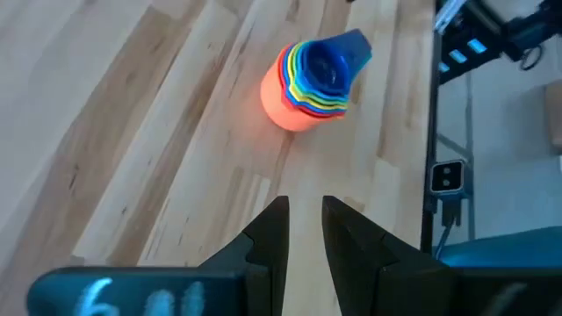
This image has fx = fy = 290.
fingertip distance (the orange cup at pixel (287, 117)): 179 mm
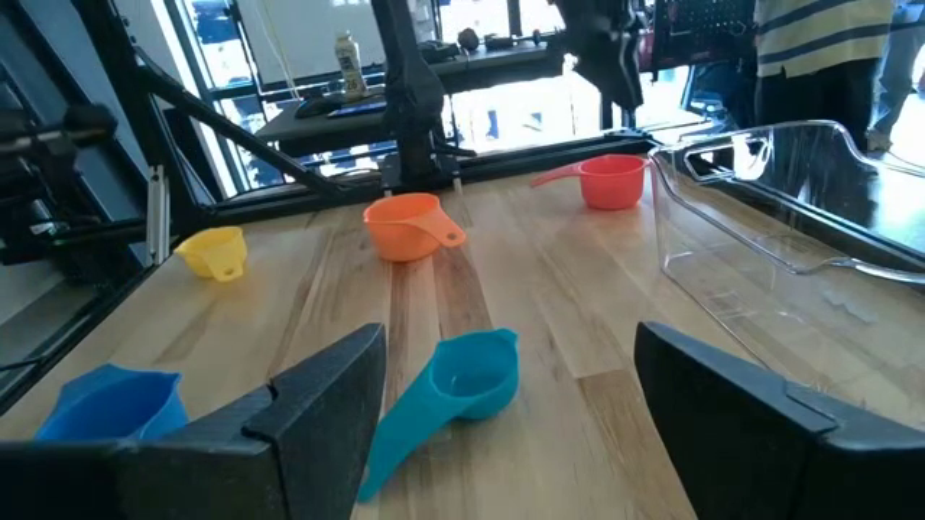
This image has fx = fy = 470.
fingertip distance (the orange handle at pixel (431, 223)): 389 mm
